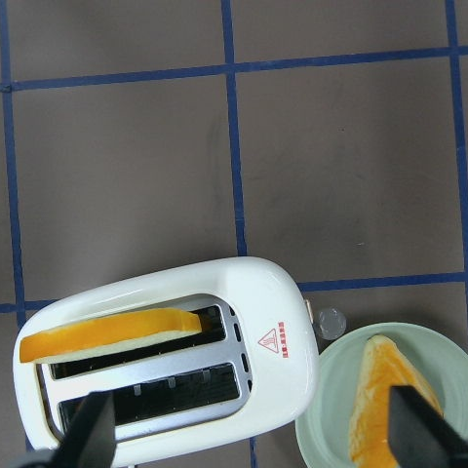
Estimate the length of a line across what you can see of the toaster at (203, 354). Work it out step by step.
Physical span ~ 22.0 cm
Opposite edges: (17, 397), (312, 330)
Span in the image = sqrt((312 - 17)**2 + (397 - 330)**2) = 303 px
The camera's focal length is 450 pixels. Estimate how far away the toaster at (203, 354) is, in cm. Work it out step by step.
Depth = focal length * physical span / span in the image = 450 * 22.0 / 303 = 32.7 cm
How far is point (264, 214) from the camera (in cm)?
48.7
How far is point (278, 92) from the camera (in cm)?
48.5
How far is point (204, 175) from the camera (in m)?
0.488
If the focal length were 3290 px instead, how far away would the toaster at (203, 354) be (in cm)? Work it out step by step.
Depth = focal length * physical span / span in the image = 3290 * 22.0 / 303 = 238.9 cm
